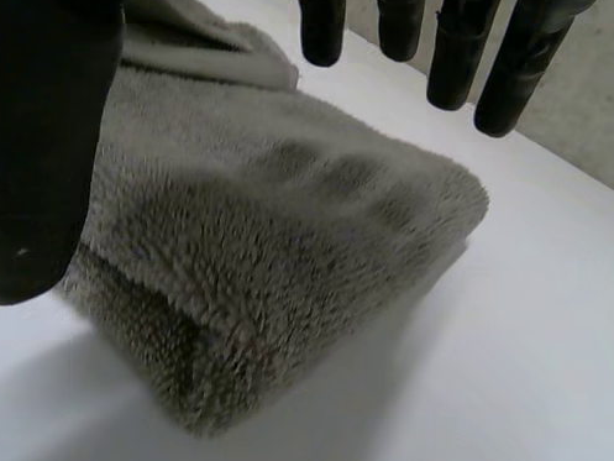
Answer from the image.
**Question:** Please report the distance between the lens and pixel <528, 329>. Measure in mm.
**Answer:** 349 millimeters.

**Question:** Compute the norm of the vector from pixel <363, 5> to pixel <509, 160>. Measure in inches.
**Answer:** 12.9 inches.

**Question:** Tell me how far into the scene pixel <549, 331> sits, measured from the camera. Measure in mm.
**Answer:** 354 millimeters.

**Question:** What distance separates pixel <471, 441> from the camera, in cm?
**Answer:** 27.0 centimeters.

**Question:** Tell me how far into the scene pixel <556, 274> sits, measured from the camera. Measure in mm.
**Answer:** 406 millimeters.

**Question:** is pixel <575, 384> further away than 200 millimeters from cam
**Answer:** Yes.

